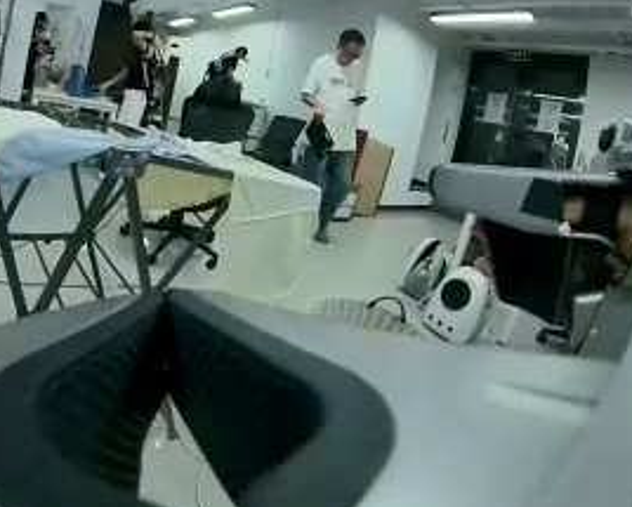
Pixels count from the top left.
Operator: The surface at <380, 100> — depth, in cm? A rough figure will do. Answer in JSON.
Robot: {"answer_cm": 435}
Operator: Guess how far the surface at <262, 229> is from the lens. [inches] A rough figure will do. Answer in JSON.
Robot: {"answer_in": 36}
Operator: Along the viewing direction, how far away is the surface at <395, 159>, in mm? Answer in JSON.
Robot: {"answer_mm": 4987}
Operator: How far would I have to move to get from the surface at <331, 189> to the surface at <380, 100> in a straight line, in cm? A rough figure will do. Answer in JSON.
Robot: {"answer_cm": 183}
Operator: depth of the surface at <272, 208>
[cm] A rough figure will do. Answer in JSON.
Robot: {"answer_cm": 91}
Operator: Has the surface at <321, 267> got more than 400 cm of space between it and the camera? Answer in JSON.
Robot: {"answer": false}
